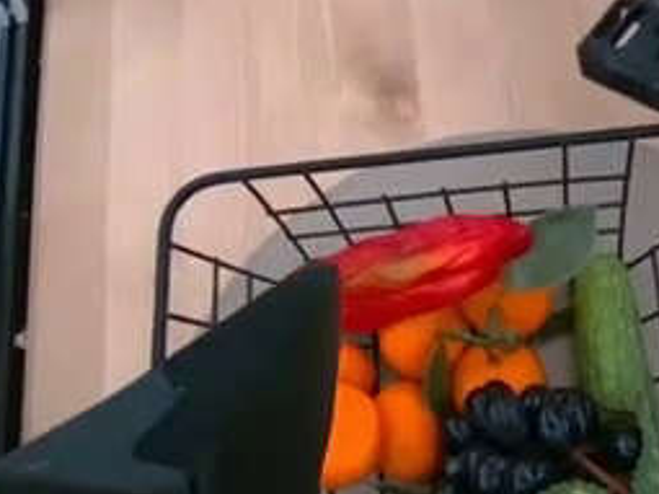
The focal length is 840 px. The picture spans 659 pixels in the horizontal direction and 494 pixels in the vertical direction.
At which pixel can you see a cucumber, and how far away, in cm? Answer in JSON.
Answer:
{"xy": [613, 365], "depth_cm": 36.7}

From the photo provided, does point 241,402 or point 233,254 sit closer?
point 241,402

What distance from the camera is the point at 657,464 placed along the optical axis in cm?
32.8

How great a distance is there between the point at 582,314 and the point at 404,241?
0.094 m

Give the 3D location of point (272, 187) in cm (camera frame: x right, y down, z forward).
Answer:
(-3.2, -3.5, 48.3)

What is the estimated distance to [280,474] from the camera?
0.284 feet

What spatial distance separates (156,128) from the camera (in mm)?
516

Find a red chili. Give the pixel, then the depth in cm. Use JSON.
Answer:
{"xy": [427, 257], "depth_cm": 35.7}

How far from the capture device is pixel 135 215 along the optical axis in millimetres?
505

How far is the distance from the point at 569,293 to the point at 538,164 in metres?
0.079

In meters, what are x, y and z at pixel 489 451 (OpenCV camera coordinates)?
(0.066, 0.083, 0.341)

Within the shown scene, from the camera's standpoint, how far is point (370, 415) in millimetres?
375

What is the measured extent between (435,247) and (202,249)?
0.174 metres

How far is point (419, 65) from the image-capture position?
0.478m

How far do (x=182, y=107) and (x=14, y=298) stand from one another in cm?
14.9

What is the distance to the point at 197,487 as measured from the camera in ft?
0.212

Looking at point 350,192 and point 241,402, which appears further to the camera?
point 350,192

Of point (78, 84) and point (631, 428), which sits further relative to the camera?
point (78, 84)

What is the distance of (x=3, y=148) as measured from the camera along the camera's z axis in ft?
1.756
